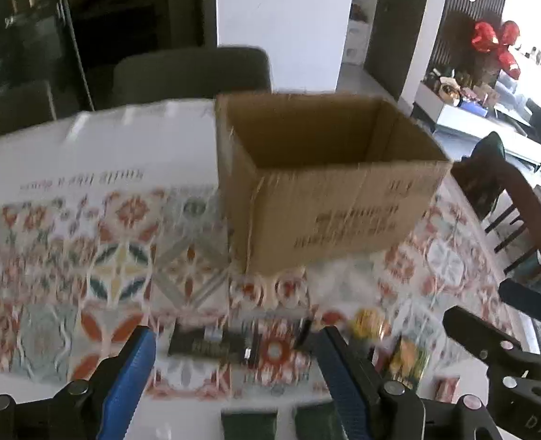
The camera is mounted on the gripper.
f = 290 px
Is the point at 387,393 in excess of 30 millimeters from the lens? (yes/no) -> yes
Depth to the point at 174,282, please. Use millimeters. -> I'd say 313 millimeters.
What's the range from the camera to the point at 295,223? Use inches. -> It's roughly 10.5 inches from the lens.
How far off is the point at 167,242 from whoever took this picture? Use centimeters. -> 34.8 centimeters, roughly.
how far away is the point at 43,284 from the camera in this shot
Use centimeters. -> The point at 43,284 sits about 28.5 centimeters away.
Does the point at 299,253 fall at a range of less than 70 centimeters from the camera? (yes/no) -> yes
